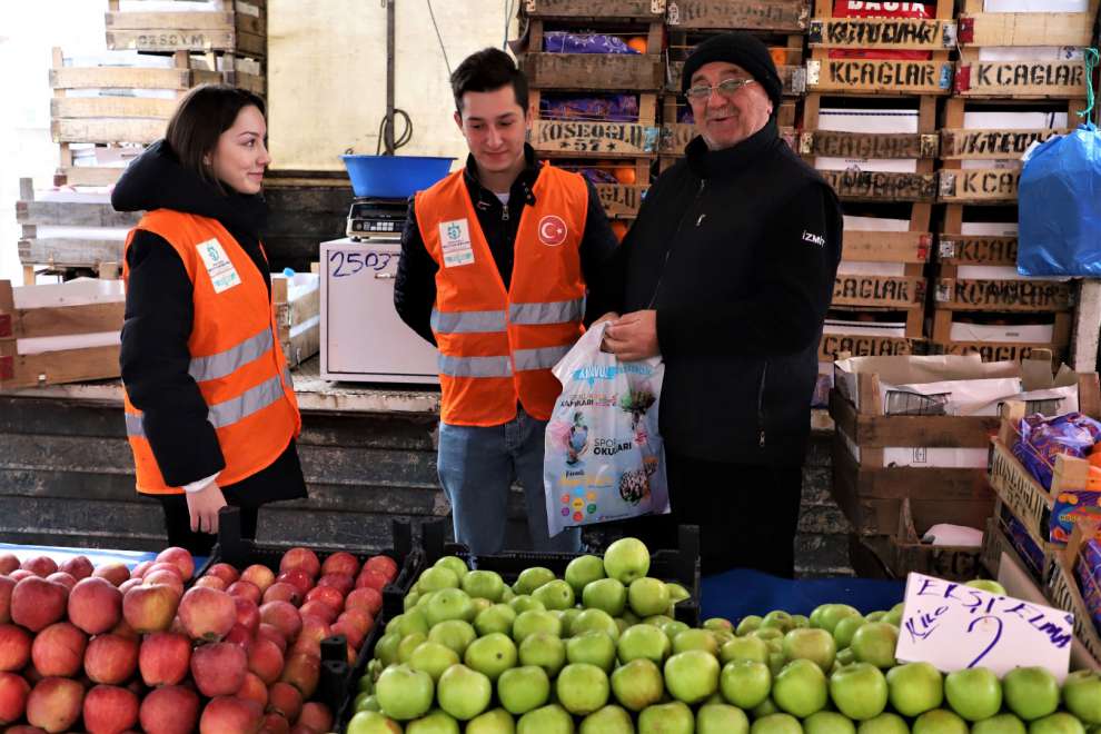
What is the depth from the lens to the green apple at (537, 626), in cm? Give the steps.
Edges: (512, 628), (561, 621)
Physical span across the view ≈ 7.7 cm
Apparent span = √((561 − 512)² + (628 − 621)²) = 49 px
Focal length ≈ 980 px
Distance = focal length × physical span ÷ apparent span = 980 × 7.7 ÷ 49 = 154.0 cm
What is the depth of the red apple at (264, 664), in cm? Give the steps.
Edges: (267, 639), (267, 683)
Physical span across the view ≈ 7.1 cm
Apparent span = 683 − 639 = 44 px
Distance = focal length × physical span ÷ apparent span = 980 × 7.1 ÷ 44 = 158.1 cm
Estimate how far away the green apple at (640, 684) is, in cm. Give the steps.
Edges: (610, 684), (664, 685)
Physical span across the view ≈ 7.7 cm
Apparent span = √((664 − 610)² + (685 − 684)²) = 54 px
Distance = focal length × physical span ÷ apparent span = 980 × 7.7 ÷ 54 = 139.7 cm
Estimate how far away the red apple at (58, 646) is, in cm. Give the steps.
Edges: (31, 649), (85, 649)
Physical span across the view ≈ 8.2 cm
Apparent span = 85 − 31 = 54 px
Distance = focal length × physical span ÷ apparent span = 980 × 8.2 ÷ 54 = 148.8 cm
